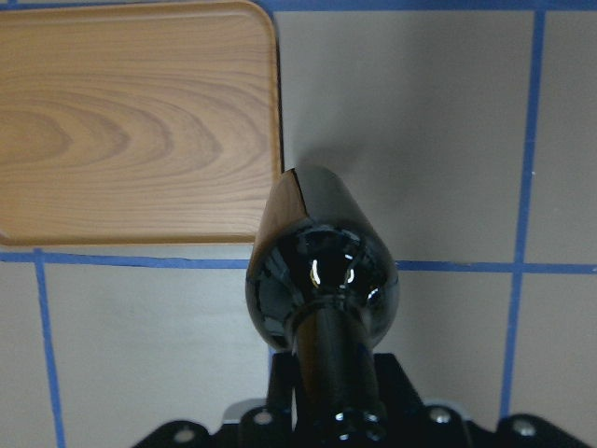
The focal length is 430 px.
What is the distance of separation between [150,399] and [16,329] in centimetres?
16.2

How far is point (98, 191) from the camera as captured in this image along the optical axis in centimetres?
42.7

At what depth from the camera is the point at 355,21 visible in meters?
0.39

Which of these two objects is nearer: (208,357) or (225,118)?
(225,118)

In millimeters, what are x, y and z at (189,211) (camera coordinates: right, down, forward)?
(-111, -12, 426)

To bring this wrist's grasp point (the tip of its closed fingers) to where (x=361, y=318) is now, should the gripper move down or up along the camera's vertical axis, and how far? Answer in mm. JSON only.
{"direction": "up", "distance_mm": 20}

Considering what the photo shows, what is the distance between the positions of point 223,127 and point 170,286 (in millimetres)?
171

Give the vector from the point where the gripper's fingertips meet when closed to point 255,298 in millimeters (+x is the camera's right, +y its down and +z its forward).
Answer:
(-34, -24, 40)

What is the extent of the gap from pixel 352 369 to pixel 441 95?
1.084 ft

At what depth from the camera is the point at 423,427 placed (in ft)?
0.36

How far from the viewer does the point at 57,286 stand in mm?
450

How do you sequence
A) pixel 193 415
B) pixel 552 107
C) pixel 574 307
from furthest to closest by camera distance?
pixel 193 415, pixel 574 307, pixel 552 107

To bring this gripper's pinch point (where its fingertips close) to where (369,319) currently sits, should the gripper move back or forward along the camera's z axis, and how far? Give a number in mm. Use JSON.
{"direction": "forward", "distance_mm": 28}

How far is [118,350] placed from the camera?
1.508ft

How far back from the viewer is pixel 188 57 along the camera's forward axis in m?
0.40

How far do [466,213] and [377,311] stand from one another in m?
0.26

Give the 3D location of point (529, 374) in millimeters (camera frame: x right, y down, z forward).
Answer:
(233, 156, 443)

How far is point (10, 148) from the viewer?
1.390 feet

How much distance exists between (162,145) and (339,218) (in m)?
0.27

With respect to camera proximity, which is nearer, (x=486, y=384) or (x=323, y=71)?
(x=323, y=71)

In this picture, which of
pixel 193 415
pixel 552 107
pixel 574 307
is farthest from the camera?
pixel 193 415

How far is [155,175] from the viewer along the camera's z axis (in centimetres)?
42.1

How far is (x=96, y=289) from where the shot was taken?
448mm

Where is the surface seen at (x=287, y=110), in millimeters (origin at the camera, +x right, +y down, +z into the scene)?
(-14, -106, 407)

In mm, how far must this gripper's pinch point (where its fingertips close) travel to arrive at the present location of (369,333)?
36

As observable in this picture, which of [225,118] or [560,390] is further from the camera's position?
[560,390]

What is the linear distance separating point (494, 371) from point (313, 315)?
1.165 ft
